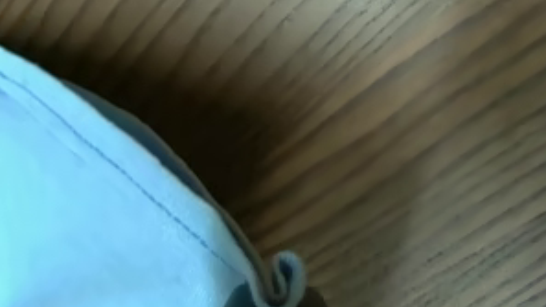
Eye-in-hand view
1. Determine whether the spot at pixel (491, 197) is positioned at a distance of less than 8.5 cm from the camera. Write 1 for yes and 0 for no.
0
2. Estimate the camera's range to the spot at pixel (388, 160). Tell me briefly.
The depth is 20.3 cm.
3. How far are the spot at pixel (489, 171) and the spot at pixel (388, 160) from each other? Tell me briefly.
Roughly 3.3 cm.
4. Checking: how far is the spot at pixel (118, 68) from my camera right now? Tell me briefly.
About 22.1 cm from the camera.
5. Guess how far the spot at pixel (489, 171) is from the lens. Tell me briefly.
Estimated at 19.5 cm.
